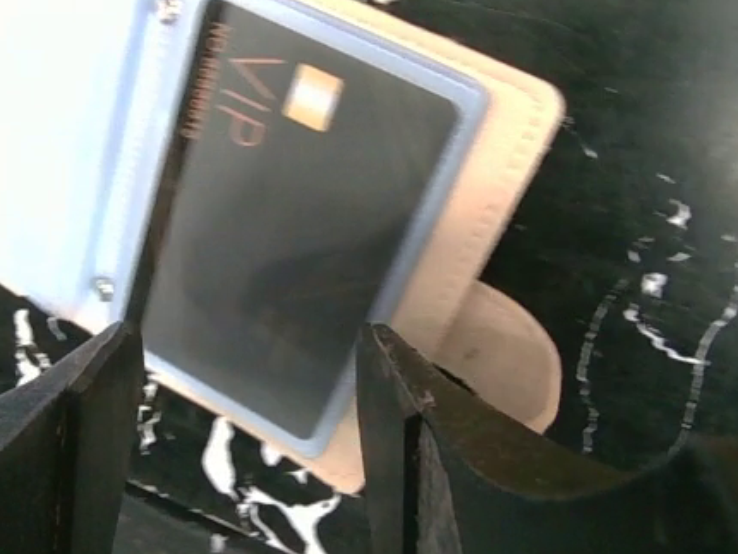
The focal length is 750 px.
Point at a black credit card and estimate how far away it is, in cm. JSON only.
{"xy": [309, 143], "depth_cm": 14.7}
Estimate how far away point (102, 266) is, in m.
0.18
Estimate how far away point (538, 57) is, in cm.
13.0
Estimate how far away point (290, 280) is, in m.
0.16
